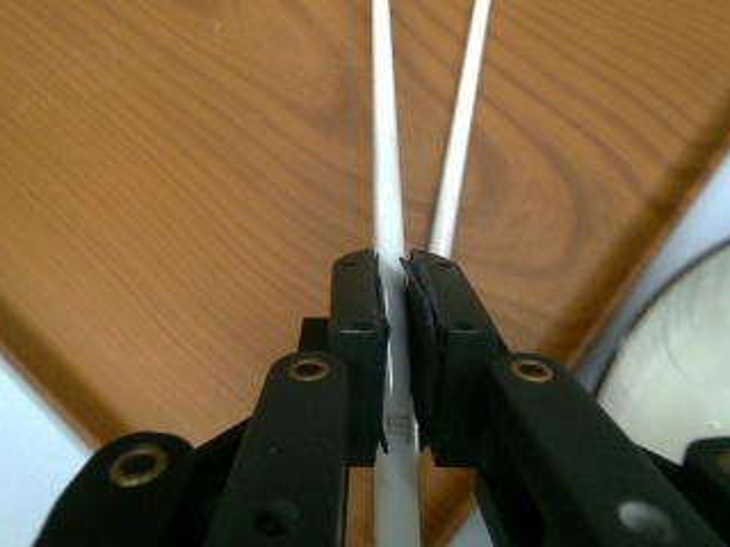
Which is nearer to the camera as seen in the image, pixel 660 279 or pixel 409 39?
pixel 660 279

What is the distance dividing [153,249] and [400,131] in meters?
0.086

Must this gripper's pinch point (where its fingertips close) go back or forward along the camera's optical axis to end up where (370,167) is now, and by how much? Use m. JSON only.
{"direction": "forward", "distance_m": 0.044}

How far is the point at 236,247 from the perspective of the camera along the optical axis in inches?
5.83

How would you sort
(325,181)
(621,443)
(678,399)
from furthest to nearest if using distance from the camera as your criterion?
(325,181) > (678,399) > (621,443)

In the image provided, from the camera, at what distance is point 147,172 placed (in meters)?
0.154

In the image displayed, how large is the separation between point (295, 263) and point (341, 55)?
0.076 metres

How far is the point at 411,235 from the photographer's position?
151 mm

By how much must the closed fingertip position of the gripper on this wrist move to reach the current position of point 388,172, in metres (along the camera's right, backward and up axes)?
(0.001, -0.018, 0.033)

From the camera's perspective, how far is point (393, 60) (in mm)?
169

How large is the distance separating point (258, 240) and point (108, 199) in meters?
0.050

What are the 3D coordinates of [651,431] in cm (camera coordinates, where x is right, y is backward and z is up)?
(7.3, -12.8, -4.0)

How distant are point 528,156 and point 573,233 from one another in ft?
0.094

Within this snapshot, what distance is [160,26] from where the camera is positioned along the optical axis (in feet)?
0.560

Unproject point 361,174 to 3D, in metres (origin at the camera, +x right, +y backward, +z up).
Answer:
(-0.001, -0.156, 0.031)

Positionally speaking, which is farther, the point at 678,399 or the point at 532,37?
the point at 532,37

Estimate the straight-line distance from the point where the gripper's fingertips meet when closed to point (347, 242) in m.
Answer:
0.042

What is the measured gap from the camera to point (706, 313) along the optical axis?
0.420 ft

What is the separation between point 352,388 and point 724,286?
10.6 centimetres

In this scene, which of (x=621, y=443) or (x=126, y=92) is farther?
(x=126, y=92)

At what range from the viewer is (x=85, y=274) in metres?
0.144

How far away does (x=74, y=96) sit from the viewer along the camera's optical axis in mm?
161

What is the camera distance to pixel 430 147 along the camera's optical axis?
160mm

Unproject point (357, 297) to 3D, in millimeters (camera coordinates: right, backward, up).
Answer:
(-1, -86, -4)

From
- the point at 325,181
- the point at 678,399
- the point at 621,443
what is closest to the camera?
the point at 621,443

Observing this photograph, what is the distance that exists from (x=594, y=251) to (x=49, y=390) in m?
0.158

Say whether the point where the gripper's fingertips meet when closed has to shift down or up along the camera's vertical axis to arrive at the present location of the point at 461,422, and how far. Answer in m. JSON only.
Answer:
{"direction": "down", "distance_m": 0.017}
